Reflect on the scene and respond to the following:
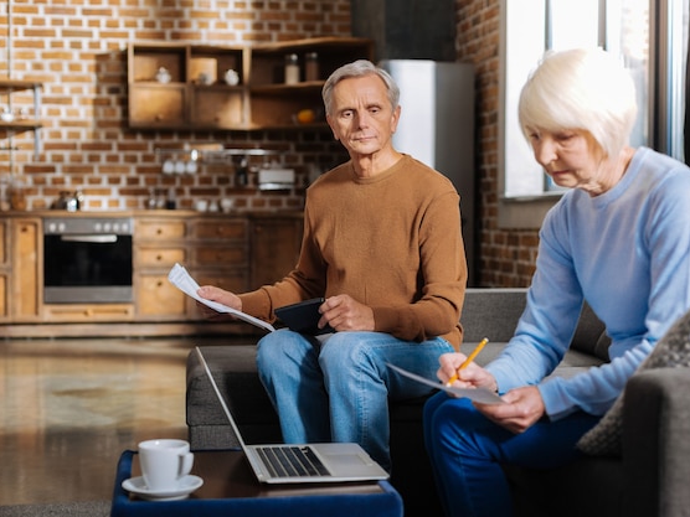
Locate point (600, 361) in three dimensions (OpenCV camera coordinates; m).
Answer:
(0.80, 0.33, 3.35)

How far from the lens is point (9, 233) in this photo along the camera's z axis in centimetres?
730

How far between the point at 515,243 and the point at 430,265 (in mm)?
3474

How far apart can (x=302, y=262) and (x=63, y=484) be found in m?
1.07

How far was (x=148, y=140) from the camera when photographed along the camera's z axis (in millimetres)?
8042

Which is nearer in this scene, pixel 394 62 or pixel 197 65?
pixel 394 62

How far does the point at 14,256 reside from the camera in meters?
7.32

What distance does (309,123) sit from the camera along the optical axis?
785 centimetres

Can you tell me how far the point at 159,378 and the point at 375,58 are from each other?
2948mm

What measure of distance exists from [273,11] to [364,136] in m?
5.61

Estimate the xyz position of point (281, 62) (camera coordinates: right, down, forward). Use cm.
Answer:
(-49, -150, 808)

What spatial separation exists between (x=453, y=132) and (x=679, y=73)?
2.29 meters

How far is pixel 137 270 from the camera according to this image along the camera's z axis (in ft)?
24.4

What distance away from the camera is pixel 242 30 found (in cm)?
811

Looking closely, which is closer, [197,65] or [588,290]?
[588,290]

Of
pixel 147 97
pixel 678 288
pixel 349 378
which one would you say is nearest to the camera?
pixel 678 288

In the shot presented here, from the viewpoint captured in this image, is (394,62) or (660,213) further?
(394,62)

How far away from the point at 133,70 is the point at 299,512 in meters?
6.58

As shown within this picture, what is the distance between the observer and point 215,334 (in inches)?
297

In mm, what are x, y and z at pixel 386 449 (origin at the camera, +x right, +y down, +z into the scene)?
(99, 455, 2524)

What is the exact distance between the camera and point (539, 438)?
1.95 meters

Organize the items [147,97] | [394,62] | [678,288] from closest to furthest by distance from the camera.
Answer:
[678,288] < [394,62] < [147,97]

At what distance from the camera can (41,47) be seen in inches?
309
